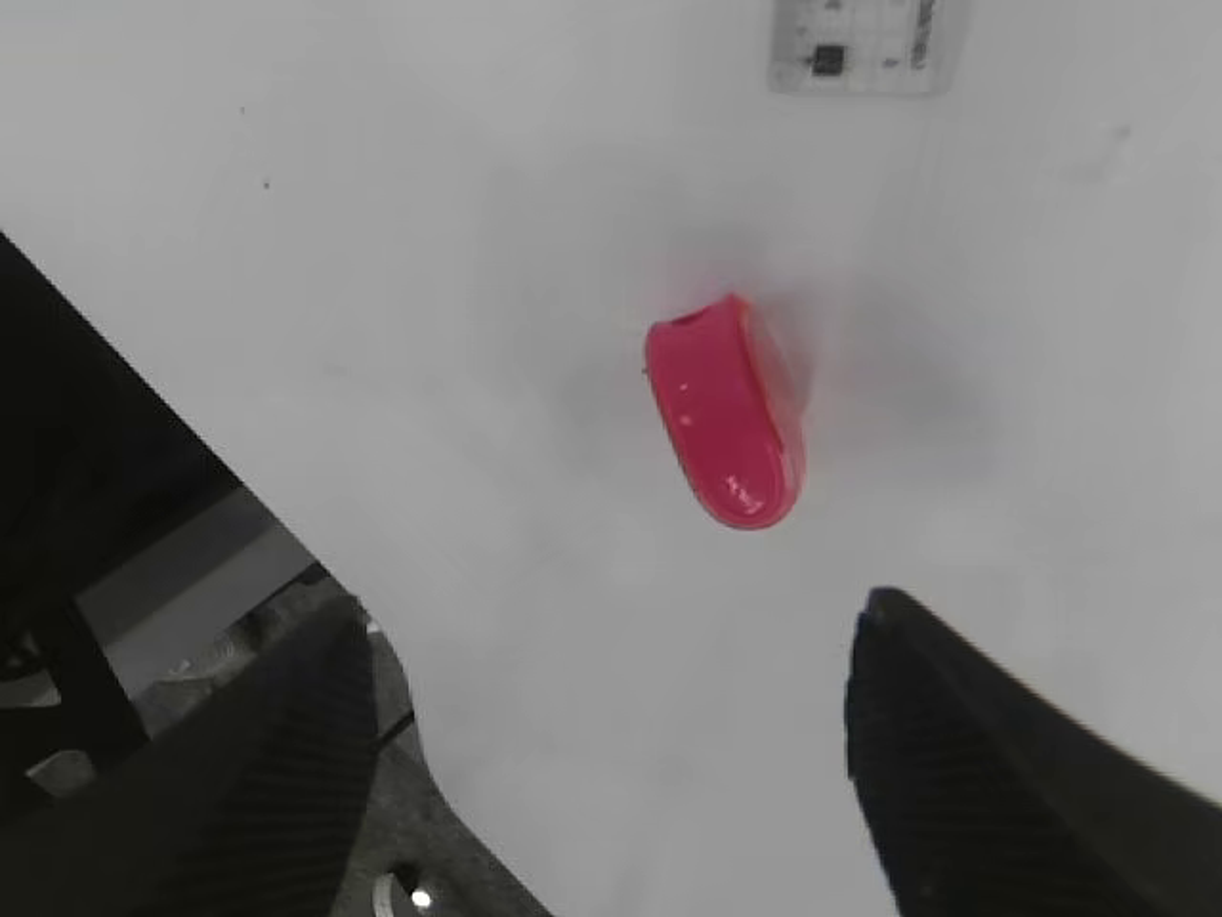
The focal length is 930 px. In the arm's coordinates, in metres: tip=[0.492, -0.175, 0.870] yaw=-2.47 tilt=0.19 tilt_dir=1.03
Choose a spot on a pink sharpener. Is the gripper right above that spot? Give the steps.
Pink sharpener: pixel (722, 390)
Spot straight below the gripper: (649, 434)
Offset right in the image ≈ 0.012 m
Offset up in the image ≈ 0.010 m
Image right, in the arm's axes = (cos(yaw), sin(yaw)) = (cos(-2.47), sin(-2.47)) = (-0.783, -0.622)
Image up, in the arm's axes = (-sin(yaw), cos(yaw)) = (0.622, -0.783)
Move = offset right × image right + offset up × image up = 0.012 × (-0.783, -0.622) + 0.010 × (0.622, -0.783) = (-0.003, -0.015) m
Target = tip + move = (0.492, -0.175) + (-0.003, -0.015) = (0.489, -0.190) m
Distance to move = √((-0.003)² + (-0.015)²) = 0.015 m
Lined up (within 0.02 m)? 0.015 < 0.02, so yes
